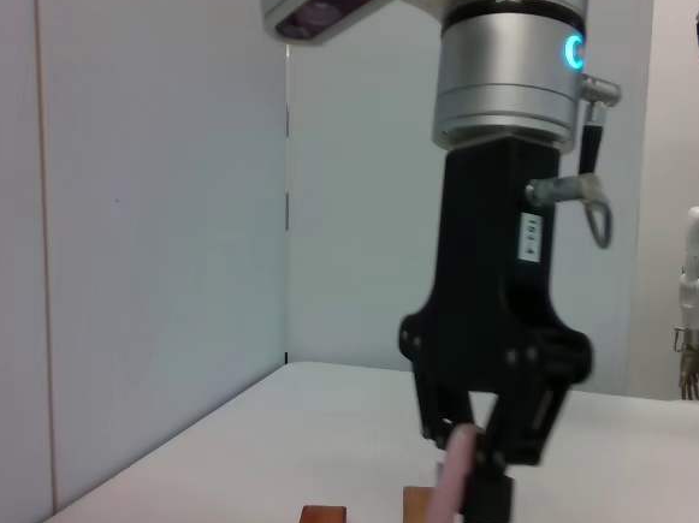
(1) In this picture, how far from the camera is the point at 344,429?
A. 1.936 meters
B. 1.137 meters
C. 0.668 meters
Solution: C. 0.668 meters
(2) Depth to the point at 662,370, please.
A. 4.902 meters
B. 1.763 meters
C. 3.486 meters
D. 2.479 meters
Solution: D. 2.479 meters
(3) depth check: the point at 368,275 vs the point at 194,114, which is farther
A. the point at 194,114
B. the point at 368,275
Solution: B. the point at 368,275
(4) What distance separates the point at 366,356 from the camera?
A. 0.455 meters
B. 0.236 meters
C. 0.876 meters
Solution: C. 0.876 meters
(5) Looking at this photo, is the point at 620,36 farther from the camera than the point at 657,444?
A. No
B. Yes
Solution: B. Yes
(6) How much is the distance from the point at 368,275 to the point at 662,370?
A. 1.948 meters
B. 2.800 meters
Solution: A. 1.948 meters
(7) Give an estimate of the distance between the point at 344,429 and the point at 620,36.
A. 0.926 meters
B. 1.748 meters
C. 0.491 meters
Solution: C. 0.491 meters
